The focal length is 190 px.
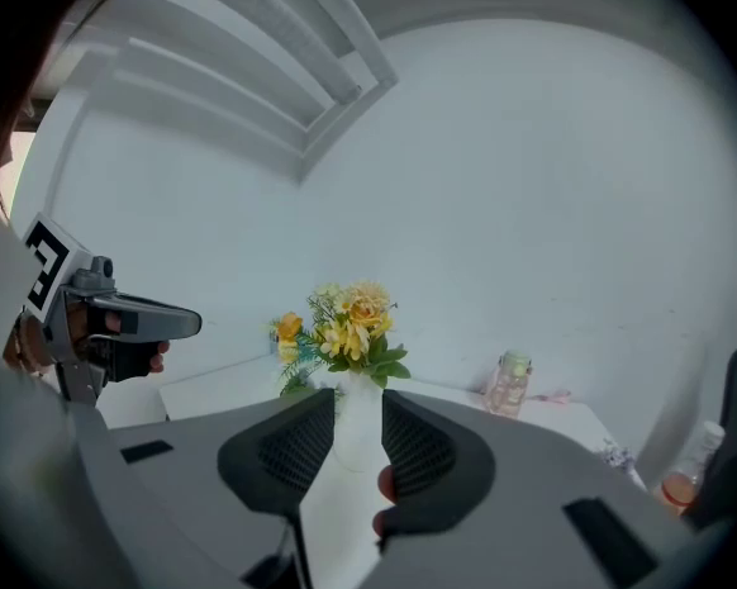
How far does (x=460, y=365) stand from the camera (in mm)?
568

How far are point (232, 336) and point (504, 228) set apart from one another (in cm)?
100.0

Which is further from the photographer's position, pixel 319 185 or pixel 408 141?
pixel 319 185

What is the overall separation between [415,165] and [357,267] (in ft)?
1.435

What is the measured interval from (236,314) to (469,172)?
96.5 cm

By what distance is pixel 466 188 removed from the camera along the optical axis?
0.536 metres

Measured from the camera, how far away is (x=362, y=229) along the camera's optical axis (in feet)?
2.341

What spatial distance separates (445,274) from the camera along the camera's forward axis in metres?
0.585

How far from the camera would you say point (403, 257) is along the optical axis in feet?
2.121

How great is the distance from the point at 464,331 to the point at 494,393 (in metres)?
0.208

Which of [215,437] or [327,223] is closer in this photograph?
[215,437]

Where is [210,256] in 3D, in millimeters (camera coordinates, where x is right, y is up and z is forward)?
(-546, 136, 542)

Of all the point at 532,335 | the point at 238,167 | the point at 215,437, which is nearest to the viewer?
the point at 215,437

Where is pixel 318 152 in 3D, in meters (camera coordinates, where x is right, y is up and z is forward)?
(-0.242, 0.708, 0.809)

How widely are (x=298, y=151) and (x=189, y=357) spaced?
1059mm

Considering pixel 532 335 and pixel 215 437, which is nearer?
pixel 215 437

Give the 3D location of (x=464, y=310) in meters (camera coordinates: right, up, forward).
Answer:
(0.298, -0.050, 0.563)

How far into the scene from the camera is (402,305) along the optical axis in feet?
2.148

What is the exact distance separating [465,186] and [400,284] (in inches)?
15.34

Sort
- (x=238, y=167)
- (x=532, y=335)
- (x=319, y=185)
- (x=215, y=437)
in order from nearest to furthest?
(x=215, y=437) → (x=532, y=335) → (x=238, y=167) → (x=319, y=185)

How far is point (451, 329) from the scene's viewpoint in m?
0.582

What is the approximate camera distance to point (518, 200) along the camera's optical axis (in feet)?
1.531

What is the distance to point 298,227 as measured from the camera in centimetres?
87.2
